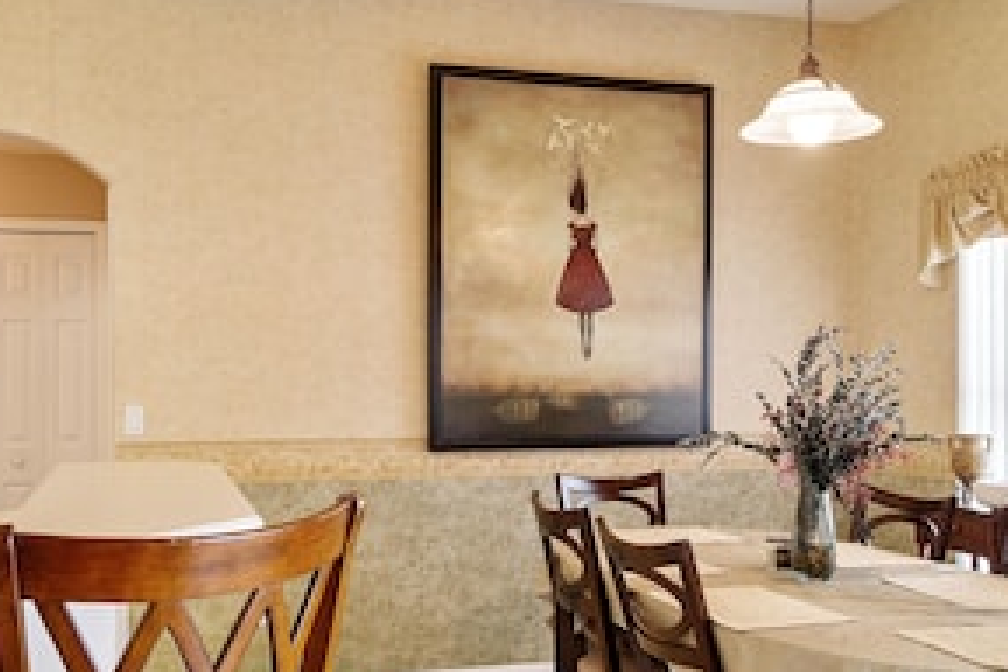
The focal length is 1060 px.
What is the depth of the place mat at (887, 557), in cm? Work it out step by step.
Endpoints: (835, 553), (929, 563)
Physical size ≈ 29.2 cm
Size in the image = √((929 − 835)² + (563 − 553)²) = 95 px
Depth = focal length × physical size ÷ size in the image = 1060 × 29.2 ÷ 95 = 325.8 cm
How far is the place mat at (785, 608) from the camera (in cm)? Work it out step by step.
Endpoints: (710, 618), (847, 618)
Physical size ≈ 33.7 cm
Size in the image = 847 − 710 = 137 px
Depth = focal length × physical size ÷ size in the image = 1060 × 33.7 ÷ 137 = 260.7 cm
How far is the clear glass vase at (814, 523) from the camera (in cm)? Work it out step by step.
Endpoints: (818, 482), (812, 578)
Physical size ≈ 27.2 cm
Size in the image = √((818 − 812)² + (578 − 482)²) = 96 px
Depth = focal length × physical size ÷ size in the image = 1060 × 27.2 ÷ 96 = 300.3 cm
